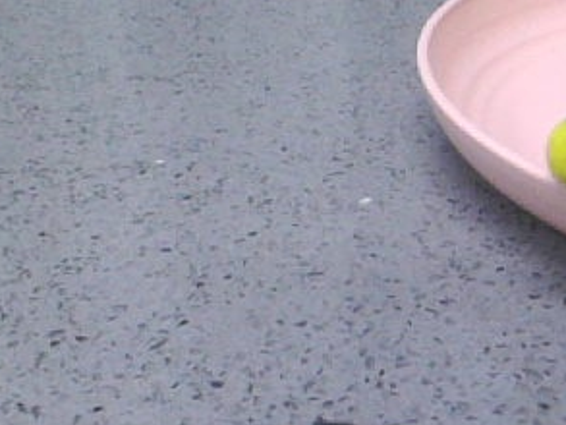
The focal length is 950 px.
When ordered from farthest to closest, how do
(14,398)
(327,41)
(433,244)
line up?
(327,41)
(433,244)
(14,398)

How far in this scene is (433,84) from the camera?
25.3 centimetres

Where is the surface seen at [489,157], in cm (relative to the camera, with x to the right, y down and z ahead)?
(4.9, -1.3, 22.8)

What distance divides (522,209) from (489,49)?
79 mm

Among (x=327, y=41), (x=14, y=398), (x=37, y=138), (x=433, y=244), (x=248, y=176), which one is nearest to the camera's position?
(x=14, y=398)

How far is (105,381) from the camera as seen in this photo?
0.645 feet

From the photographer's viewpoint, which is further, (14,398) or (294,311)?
(294,311)

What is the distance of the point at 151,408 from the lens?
189 mm

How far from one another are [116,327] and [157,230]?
0.134 feet

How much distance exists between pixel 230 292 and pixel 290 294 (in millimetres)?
14

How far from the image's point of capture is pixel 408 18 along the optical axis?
1.232ft

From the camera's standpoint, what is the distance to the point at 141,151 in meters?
0.284

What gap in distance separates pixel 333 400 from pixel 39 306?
74 millimetres

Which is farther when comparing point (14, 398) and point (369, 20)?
point (369, 20)

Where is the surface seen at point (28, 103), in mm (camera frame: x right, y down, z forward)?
(-83, -35, 314)

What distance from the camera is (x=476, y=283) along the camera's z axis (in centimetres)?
22.4

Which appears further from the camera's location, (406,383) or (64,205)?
(64,205)

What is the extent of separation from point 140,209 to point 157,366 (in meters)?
0.065

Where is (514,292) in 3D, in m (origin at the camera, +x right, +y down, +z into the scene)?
(0.054, 0.019, 0.220)

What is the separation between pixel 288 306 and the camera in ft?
0.713

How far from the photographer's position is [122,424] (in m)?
0.186

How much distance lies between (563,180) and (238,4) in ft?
0.732

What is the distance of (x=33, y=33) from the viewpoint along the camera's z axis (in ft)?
1.201
